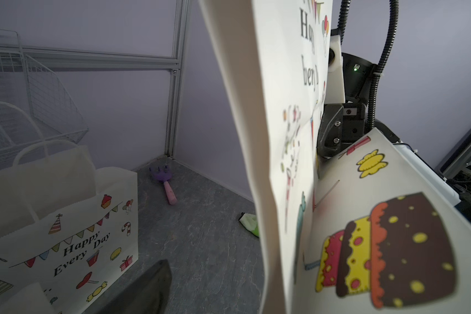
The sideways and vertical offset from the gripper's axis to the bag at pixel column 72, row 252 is 310 millimeters to the left and 175 millimeters down.
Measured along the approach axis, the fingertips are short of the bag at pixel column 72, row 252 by 152 millimeters.
